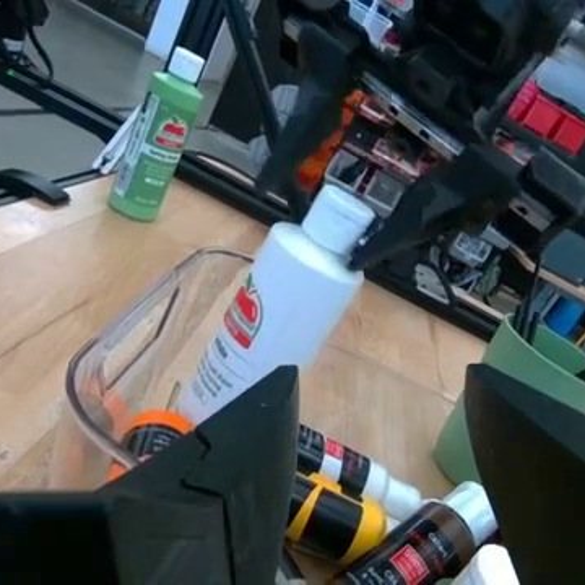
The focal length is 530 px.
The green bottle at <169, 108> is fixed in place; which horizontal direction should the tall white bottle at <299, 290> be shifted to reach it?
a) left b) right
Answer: a
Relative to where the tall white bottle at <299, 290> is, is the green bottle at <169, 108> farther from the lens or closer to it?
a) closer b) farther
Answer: b
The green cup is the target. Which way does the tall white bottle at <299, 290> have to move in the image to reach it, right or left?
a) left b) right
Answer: b
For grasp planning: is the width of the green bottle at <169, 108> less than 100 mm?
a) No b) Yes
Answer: b
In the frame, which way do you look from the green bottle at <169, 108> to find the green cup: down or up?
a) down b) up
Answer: a
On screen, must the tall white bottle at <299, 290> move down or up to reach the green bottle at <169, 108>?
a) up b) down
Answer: a
